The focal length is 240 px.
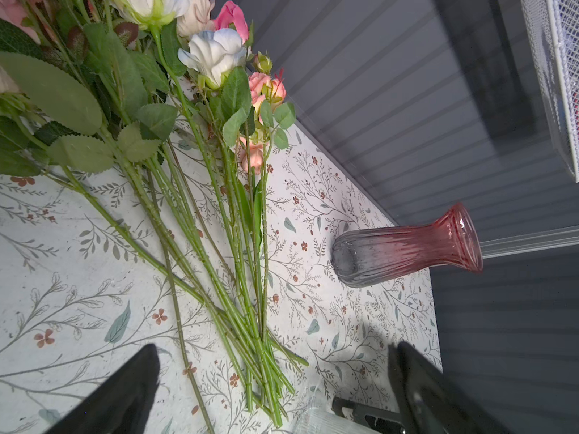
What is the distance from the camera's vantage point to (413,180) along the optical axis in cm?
66.0

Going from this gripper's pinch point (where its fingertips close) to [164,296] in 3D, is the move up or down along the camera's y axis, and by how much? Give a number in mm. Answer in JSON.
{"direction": "down", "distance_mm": 28}

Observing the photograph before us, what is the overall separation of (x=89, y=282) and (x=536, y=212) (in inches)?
37.63

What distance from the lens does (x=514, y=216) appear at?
0.708m

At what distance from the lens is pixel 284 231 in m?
0.409

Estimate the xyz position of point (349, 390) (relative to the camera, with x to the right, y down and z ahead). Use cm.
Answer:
(9.9, 27.4, 41.7)

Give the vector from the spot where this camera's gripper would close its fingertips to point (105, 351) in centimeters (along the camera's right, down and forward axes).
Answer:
(-15.7, 6.0, 11.1)

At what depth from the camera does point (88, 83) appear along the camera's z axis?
200mm

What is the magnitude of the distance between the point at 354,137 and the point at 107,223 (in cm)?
51.4

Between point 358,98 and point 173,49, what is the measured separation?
1.197 ft

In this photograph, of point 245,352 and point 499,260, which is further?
point 499,260

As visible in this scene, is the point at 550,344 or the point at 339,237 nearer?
the point at 339,237

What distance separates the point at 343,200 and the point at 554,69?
1.150ft

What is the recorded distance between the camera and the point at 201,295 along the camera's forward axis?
0.905ft

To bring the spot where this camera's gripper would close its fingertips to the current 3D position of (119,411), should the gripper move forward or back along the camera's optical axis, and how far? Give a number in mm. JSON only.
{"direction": "back", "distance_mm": 27}

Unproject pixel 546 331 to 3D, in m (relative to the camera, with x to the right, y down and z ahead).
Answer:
(0.652, 0.273, 0.659)

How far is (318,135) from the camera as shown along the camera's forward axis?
593 mm

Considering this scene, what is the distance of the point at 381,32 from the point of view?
41.2 centimetres

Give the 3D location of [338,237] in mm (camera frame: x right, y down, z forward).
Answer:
(96, 38, 489)

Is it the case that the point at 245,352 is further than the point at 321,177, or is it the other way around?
the point at 321,177

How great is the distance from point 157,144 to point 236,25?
0.179 metres

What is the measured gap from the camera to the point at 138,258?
24.3 centimetres

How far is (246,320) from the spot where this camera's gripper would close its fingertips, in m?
0.204

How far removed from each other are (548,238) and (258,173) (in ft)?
2.800

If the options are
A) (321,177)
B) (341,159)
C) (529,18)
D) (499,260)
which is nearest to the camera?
(529,18)

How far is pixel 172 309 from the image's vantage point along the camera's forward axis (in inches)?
10.01

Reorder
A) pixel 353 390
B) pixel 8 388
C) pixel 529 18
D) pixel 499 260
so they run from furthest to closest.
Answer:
pixel 499 260 → pixel 353 390 → pixel 529 18 → pixel 8 388
